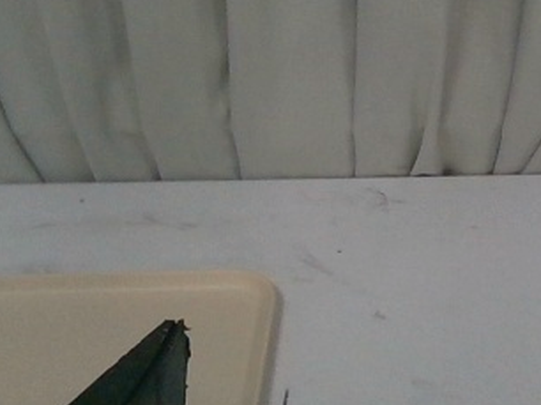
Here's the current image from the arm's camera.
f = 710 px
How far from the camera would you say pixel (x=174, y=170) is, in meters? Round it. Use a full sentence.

The estimated depth of pixel (x=174, y=170) from the camera is 0.64 meters.

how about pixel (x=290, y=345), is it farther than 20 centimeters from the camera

yes

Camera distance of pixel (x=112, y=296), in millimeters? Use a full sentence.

Seen from the camera, pixel (x=112, y=296) lies at a depth of 525 millimeters.

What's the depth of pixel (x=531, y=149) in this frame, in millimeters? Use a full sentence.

Measured from the camera, pixel (x=531, y=149) is 576 millimeters away.

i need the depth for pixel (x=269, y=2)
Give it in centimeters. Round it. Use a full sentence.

From the viewpoint of this photo, pixel (x=269, y=2) is 51 centimeters away.

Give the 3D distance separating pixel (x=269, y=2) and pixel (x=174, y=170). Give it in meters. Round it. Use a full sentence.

A string stretched from pixel (x=269, y=2) to pixel (x=174, y=170) would measure 0.19 meters.

